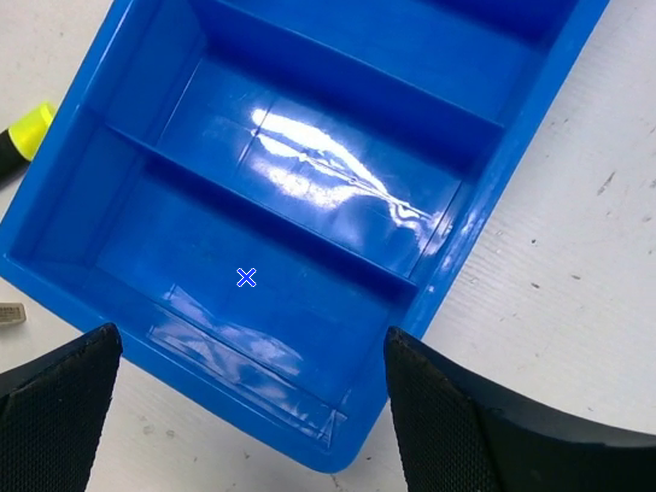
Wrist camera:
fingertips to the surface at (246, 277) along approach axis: 10 centimeters.
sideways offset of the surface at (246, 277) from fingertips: Left by 1 centimeter.
